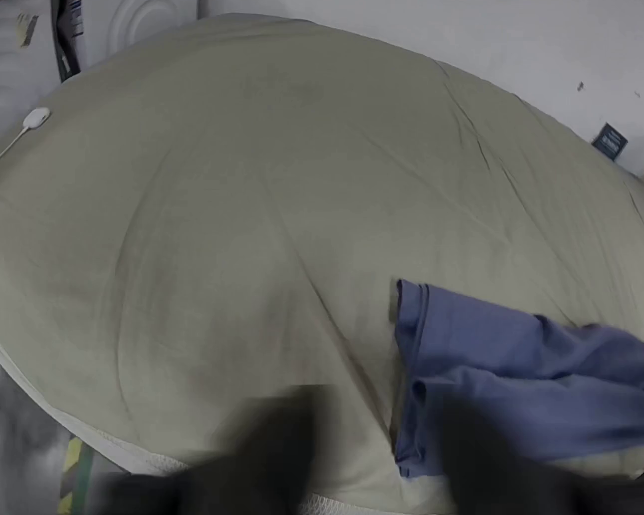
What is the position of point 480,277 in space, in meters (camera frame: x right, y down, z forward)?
(0.149, 0.019, 0.239)

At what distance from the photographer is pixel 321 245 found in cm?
23.6

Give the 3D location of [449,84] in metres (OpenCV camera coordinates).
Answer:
(0.288, -0.431, 0.559)

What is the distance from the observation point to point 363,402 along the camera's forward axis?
0.567ft

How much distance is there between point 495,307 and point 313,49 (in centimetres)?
62.1

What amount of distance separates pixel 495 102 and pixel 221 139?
0.682 m

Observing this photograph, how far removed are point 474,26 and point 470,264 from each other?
3.422 ft

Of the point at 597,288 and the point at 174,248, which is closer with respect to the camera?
the point at 174,248

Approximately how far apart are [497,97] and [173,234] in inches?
33.68

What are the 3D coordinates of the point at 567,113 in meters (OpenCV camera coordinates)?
(0.996, -0.640, 0.777)

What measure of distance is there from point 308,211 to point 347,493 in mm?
223

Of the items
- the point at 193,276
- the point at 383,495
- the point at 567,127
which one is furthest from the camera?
the point at 567,127

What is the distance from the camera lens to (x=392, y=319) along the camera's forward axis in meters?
0.208

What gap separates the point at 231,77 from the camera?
1.267 ft

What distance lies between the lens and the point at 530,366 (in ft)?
0.608

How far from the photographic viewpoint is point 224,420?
156 millimetres

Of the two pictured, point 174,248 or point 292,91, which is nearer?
point 174,248

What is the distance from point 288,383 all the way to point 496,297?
199 mm

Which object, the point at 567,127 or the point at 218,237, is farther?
the point at 567,127

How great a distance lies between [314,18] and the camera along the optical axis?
854 mm

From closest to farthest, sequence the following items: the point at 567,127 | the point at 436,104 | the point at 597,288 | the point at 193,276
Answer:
the point at 193,276, the point at 597,288, the point at 436,104, the point at 567,127

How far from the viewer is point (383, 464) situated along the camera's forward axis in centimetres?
15.1

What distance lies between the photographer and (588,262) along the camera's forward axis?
0.285 meters
